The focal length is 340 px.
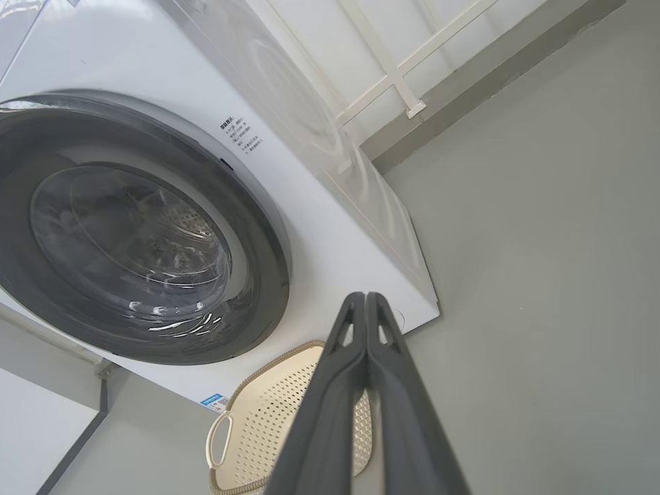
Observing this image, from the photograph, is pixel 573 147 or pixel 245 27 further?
pixel 573 147

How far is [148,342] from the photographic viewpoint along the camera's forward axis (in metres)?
0.615

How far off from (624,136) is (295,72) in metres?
0.648

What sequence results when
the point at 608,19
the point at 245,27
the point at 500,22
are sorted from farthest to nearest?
1. the point at 500,22
2. the point at 608,19
3. the point at 245,27

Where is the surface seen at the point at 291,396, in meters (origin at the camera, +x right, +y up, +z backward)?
(-0.078, -0.310, -0.707)

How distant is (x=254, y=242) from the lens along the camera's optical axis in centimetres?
45.6

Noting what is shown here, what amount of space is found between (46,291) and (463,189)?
2.876 feet

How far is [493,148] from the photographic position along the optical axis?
2.864ft

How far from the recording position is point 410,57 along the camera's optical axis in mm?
1052

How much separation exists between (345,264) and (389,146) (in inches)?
28.23

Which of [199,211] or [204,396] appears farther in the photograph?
[204,396]

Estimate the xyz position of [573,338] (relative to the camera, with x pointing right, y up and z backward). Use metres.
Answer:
(0.336, -0.126, -0.436)

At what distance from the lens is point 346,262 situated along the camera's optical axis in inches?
20.87

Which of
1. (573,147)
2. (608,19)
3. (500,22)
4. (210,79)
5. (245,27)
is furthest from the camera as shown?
(500,22)

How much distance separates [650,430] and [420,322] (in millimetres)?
342

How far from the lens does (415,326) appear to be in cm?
61.7

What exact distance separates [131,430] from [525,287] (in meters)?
1.383

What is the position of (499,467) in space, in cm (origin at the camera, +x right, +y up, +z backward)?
(21.2, -27.6, -40.0)

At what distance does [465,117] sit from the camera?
3.632ft

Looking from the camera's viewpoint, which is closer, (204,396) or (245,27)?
(245,27)

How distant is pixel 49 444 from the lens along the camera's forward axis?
1420 millimetres

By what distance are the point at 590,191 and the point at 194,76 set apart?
25.80 inches

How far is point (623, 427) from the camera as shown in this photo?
1.113 ft
